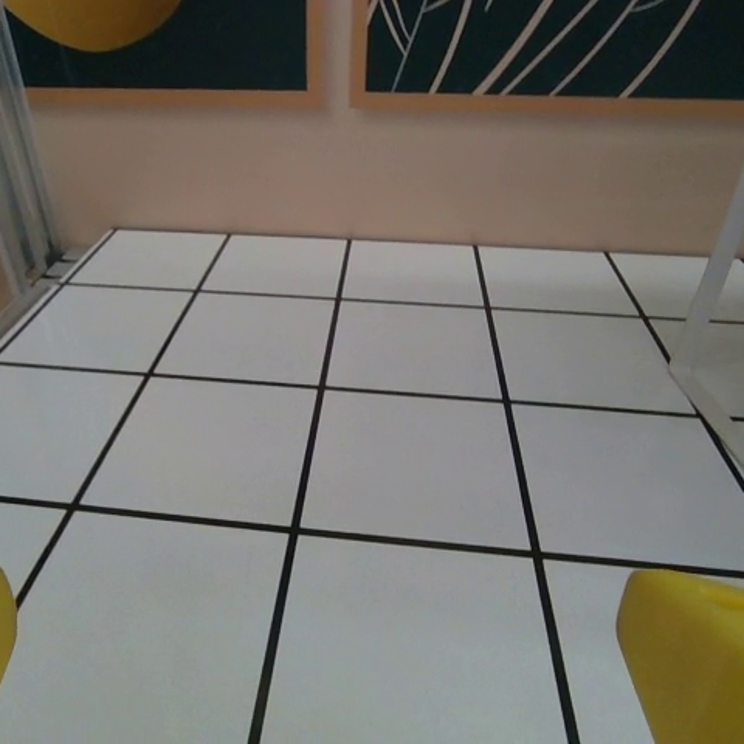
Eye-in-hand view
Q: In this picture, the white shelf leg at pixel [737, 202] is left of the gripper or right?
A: right
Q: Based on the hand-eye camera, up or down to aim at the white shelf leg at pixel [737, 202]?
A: up
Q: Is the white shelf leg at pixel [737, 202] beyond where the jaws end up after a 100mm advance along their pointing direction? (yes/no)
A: yes
